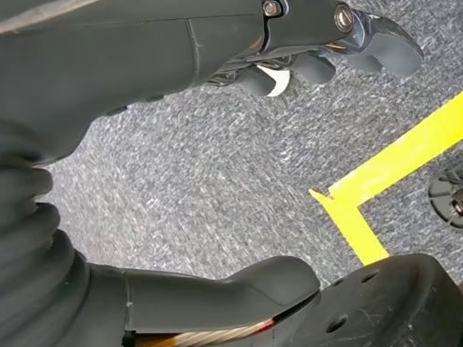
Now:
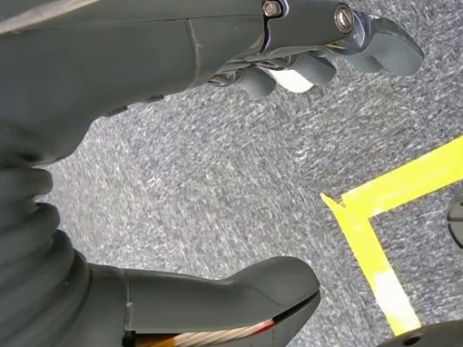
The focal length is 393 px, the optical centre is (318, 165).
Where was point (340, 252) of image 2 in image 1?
[336, 243]
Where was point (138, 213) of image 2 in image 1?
[142, 235]
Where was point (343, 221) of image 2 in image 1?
[334, 213]
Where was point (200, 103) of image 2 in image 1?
[184, 120]
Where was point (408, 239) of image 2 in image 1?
[396, 221]
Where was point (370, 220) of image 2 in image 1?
[359, 208]
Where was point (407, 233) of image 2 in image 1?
[395, 216]
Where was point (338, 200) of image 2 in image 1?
[326, 193]
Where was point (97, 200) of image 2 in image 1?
[102, 228]
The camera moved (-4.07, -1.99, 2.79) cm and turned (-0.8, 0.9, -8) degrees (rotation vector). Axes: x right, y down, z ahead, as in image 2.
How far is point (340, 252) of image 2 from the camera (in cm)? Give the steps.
Same point in image 1: (336, 243)
Lens distortion: small
With the camera's turn undone = (336, 243) rotated by (0.8, -0.9, 8) degrees = (319, 239)
Shift in x = 319 − 340 = -21 px
Pixels from centre = 319 − 318 = 1 px
Depth = (focal length × move right − pixels from centre × move ahead) ÷ shift = (393 × (-4.07) − 1 × 2.79) ÷ (-21) = (-1599.51 − 2.79) ÷ (-21) = -1602.3 ÷ (-21) = 76.3 cm
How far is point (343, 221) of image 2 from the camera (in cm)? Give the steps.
Same point in image 1: (334, 213)
Lens distortion: small
With the camera's turn undone = (334, 213) rotated by (0.8, -0.9, 8) degrees = (321, 209)
Shift in x = 321 − 343 = -22 px
Pixels from centre = 321 − 318 = 3 px
Depth = (focal length × move right − pixels from centre × move ahead) ÷ shift = (393 × (-4.07) − 3 × 2.79) ÷ (-22) = (-1599.51 − 8.37) ÷ (-22) = -1607.88 ÷ (-22) = 73.1 cm
